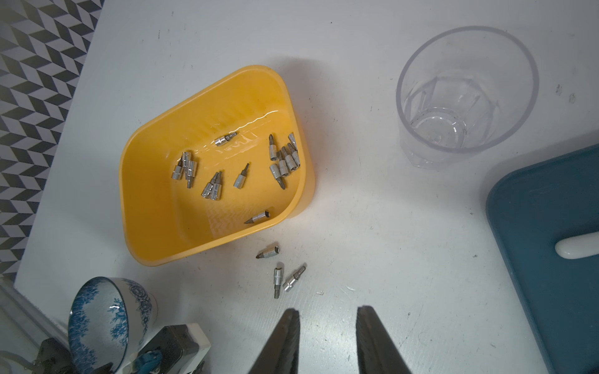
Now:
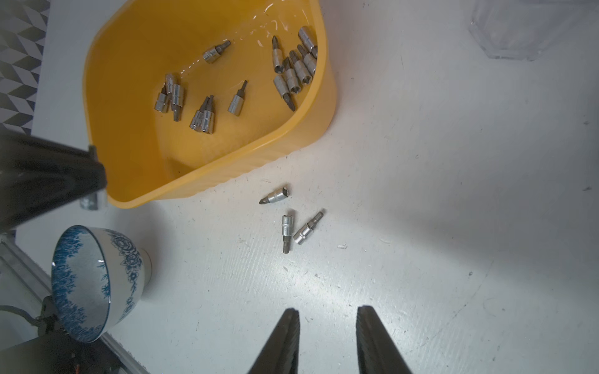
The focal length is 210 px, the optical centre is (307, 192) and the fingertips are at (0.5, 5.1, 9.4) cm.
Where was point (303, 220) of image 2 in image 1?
[290, 272]
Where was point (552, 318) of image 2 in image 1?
[461, 345]
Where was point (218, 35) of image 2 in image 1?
[227, 127]
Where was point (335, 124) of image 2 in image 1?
[315, 200]
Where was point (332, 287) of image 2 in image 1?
[312, 325]
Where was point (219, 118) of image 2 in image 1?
[225, 189]
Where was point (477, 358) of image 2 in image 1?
out of view
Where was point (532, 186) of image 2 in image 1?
[443, 252]
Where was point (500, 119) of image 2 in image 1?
[422, 207]
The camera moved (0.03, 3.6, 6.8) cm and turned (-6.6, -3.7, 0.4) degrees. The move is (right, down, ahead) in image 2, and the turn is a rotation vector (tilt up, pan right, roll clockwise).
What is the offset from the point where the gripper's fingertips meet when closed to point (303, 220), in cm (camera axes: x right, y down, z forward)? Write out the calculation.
In image 1: (290, 272)
Lens distortion: small, but non-square pixels can throw off triangulation
Depth ≈ 19.3 cm
Right of the camera ≈ -0.3 cm
Down from the camera ≈ 2.4 cm
From the fingertips = (right, down, depth) − fingertips = (-0.3, 2.4, 19.3) − (0.5, 5.1, 9.4) = (-0.8, -2.7, 9.9) cm
Between the fingers? no
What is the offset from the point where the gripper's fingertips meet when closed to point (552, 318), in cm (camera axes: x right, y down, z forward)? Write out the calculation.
In image 1: (461, 345)
Lens distortion: small
Corrected for the turn = (461, 345) rotated by (6.6, 3.7, -0.4) degrees = (471, 316)
Disparity in x = 471 − 552 = -81 px
Pixels from centre = 471 − 307 = 164 px
Depth = (focal length × move right − pixels from centre × move ahead) / disparity = (210 × 0.03 − 164 × 6.8) / (-81) = (6.3 − 1115.2) / (-81) = -1108.9 / (-81) = 13.7 cm
Right of the camera ≈ 16.2 cm
Down from the camera ≈ 7.7 cm
From the fingertips = (right, down, depth) − fingertips = (16.2, 7.7, 13.7) − (0.5, 5.1, 9.4) = (15.7, 2.6, 4.3) cm
Between the fingers? no
